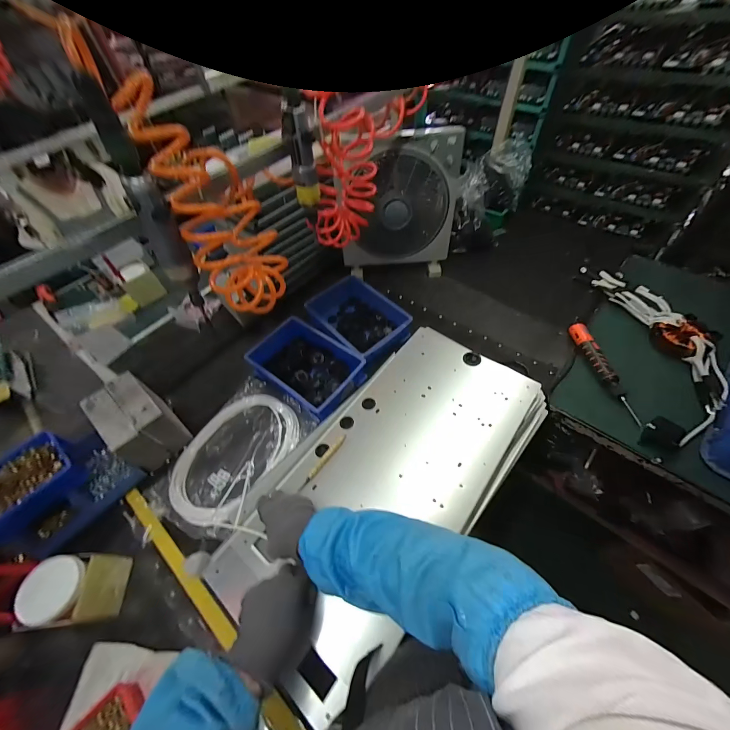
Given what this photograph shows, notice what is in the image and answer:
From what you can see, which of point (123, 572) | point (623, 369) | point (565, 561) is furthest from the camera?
point (565, 561)

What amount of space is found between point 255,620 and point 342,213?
0.708 m

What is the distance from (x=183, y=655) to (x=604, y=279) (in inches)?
52.21

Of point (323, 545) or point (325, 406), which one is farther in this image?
point (325, 406)

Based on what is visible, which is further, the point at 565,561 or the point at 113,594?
the point at 565,561

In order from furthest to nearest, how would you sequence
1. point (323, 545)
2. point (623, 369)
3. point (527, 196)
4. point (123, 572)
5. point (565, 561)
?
1. point (527, 196)
2. point (565, 561)
3. point (623, 369)
4. point (123, 572)
5. point (323, 545)

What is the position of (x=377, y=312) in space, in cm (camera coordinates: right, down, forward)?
(4.0, -17.4, 103.4)

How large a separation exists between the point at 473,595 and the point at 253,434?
2.281ft

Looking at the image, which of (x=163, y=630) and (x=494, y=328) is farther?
(x=494, y=328)

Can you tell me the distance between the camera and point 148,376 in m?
1.021

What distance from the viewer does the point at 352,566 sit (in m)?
0.369

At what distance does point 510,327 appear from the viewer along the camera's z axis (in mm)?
986

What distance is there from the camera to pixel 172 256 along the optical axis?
0.412 metres

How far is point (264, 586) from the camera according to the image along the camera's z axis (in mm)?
416

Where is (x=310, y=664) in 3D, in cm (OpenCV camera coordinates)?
(-7.8, 42.9, 44.4)

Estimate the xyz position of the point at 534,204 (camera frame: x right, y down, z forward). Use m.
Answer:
(0.785, -0.742, 1.431)

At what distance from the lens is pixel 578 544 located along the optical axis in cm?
118.5

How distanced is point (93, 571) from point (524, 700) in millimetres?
762

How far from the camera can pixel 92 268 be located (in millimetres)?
1317

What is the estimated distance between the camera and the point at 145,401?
2.442 ft

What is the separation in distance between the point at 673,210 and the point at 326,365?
4.421 feet

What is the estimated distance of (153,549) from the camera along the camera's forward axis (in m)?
0.716

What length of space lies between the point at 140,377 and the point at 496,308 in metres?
1.192
